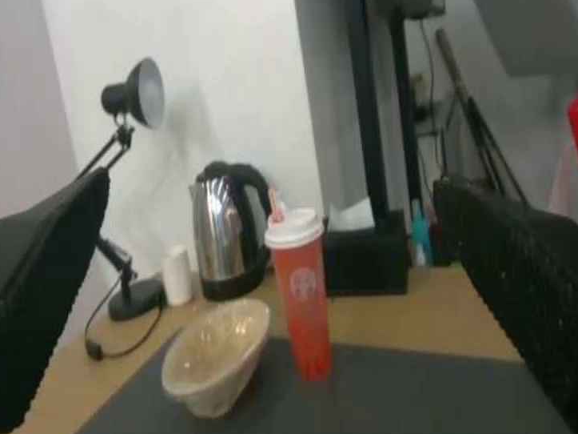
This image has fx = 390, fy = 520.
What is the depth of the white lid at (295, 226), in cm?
56.1
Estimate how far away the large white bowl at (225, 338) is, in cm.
64.5
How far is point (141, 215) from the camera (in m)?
1.213
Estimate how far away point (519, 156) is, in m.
2.737
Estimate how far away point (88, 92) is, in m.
1.217
